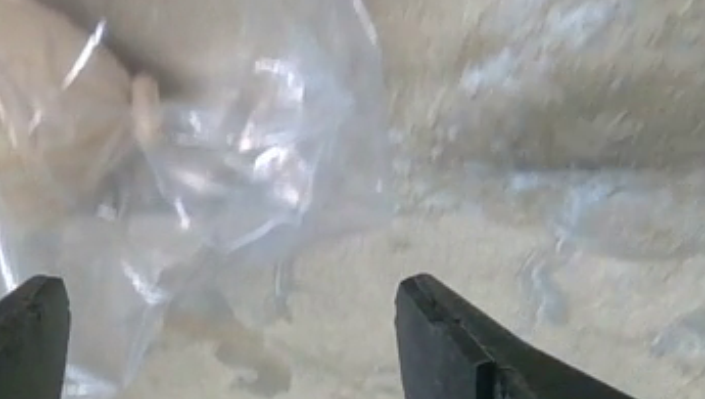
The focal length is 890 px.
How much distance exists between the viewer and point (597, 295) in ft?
0.576

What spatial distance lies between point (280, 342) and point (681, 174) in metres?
0.107

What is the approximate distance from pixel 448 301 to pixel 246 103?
62 mm

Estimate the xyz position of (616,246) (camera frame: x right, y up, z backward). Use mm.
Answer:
(47, -8, -166)

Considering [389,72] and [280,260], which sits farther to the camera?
[280,260]

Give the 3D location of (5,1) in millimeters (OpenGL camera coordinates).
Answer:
(-69, 40, -169)

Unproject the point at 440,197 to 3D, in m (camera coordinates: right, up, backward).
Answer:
(0.016, 0.000, -0.174)

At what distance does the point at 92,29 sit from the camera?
0.557 ft

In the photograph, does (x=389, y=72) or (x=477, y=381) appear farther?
(x=389, y=72)

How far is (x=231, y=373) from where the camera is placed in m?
0.239

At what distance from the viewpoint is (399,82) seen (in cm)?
16.0

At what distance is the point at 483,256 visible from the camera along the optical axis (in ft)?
0.588

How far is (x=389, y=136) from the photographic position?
0.169 m

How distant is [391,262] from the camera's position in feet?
0.622

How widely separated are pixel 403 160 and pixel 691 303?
2.28 inches

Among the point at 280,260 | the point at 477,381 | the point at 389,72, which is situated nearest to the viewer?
the point at 477,381

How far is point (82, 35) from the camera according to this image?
0.170 meters

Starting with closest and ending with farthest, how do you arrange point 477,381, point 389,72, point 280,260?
1. point 477,381
2. point 389,72
3. point 280,260

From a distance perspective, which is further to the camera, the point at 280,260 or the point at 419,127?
the point at 280,260

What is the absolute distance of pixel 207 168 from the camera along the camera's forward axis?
7.08 inches

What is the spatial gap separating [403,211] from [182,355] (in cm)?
9.4

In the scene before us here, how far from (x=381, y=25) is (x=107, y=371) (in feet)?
0.496

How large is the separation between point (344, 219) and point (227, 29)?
0.159 ft
